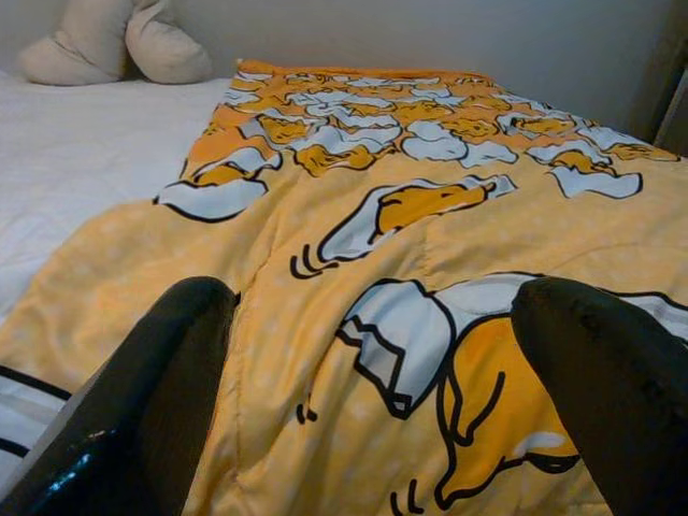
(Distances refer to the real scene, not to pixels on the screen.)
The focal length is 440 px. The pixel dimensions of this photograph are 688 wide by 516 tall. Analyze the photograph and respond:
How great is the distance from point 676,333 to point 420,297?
0.678 feet

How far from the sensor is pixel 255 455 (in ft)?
0.927

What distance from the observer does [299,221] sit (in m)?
0.437

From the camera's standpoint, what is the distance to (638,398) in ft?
0.215

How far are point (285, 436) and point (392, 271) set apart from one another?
0.160 m

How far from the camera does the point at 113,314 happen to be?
1.068ft

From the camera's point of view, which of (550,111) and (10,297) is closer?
(10,297)

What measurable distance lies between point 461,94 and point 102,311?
1.036 metres

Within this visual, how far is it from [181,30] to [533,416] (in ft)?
4.241

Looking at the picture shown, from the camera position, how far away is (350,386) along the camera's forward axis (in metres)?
0.305

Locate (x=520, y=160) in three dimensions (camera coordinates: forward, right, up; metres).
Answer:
(0.648, 0.263, 0.140)

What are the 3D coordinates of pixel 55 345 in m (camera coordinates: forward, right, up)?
(0.304, -0.203, -0.064)

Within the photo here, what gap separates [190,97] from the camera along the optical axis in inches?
40.29

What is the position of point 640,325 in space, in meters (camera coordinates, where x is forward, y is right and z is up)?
(0.071, 0.049, -0.012)

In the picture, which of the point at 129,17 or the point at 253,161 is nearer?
the point at 253,161

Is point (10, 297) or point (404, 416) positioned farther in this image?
point (10, 297)

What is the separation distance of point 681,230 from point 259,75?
109.1cm

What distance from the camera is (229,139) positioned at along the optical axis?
27.17 inches

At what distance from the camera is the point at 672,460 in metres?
0.061

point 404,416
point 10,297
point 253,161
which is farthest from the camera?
point 253,161

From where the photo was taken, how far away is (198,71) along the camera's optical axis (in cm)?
118.7

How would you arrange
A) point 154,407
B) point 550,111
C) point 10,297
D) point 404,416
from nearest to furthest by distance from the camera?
point 154,407 → point 404,416 → point 10,297 → point 550,111

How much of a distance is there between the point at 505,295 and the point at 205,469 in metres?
0.261
